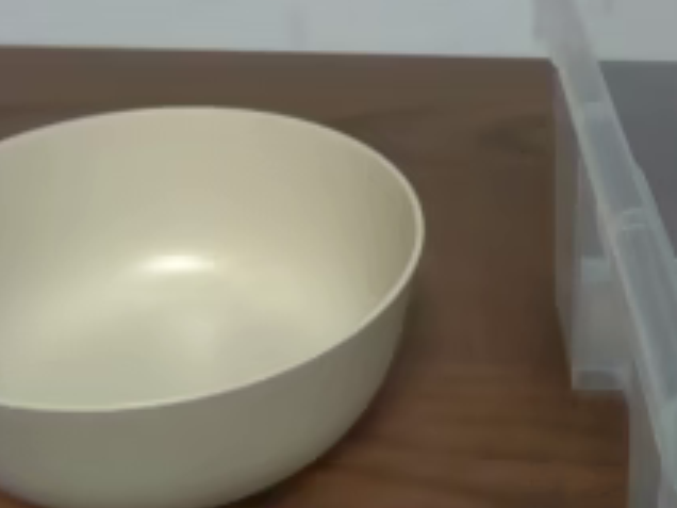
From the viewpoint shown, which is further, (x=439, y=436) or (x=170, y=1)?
(x=170, y=1)

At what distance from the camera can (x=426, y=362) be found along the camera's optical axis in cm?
36.9

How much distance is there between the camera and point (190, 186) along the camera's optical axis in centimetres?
39.5

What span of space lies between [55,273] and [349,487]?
5.27 inches

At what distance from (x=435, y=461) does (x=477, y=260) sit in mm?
116

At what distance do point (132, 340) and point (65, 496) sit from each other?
0.304ft

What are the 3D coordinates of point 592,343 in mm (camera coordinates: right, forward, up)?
(85, 337, -30)

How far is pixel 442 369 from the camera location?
36.5 cm

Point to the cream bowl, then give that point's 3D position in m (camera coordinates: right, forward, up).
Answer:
[138,308], at (-0.068, 0.389, -0.019)

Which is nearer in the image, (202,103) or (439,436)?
(439,436)

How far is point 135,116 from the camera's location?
1.269 feet

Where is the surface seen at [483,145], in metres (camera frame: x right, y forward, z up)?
(0.073, 0.506, 0.053)

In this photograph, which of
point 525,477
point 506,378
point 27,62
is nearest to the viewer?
point 525,477

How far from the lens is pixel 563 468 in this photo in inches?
12.72

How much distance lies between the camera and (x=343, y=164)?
1.199 ft

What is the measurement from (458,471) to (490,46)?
1.083 feet

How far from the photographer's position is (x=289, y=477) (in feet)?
1.07

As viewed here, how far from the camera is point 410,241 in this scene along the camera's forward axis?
12.68 inches
